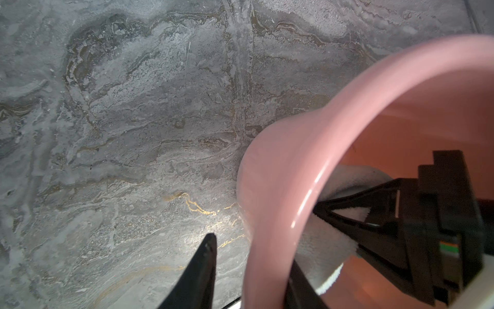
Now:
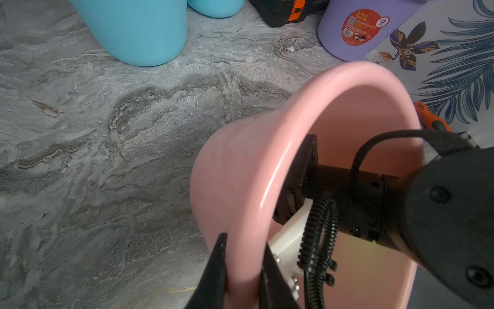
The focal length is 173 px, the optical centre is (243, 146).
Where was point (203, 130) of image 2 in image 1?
[199, 89]
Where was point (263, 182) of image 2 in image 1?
moved
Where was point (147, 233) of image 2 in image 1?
[135, 215]
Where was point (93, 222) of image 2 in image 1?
[70, 202]
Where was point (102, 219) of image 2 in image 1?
[80, 199]
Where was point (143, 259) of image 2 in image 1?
[133, 241]
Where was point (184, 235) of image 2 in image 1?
[177, 218]
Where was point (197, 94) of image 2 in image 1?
[189, 31]
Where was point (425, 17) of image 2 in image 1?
out of view
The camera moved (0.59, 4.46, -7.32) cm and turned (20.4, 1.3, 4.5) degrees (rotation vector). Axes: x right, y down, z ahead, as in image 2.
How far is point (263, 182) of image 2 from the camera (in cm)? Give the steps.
In image 1: it moved, so can't triangulate
Depth ≈ 7.2 cm
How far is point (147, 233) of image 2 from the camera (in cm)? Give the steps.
In image 1: (135, 215)
Lens distortion: small, but non-square pixels can throw off triangulation
Depth ≈ 23.9 cm
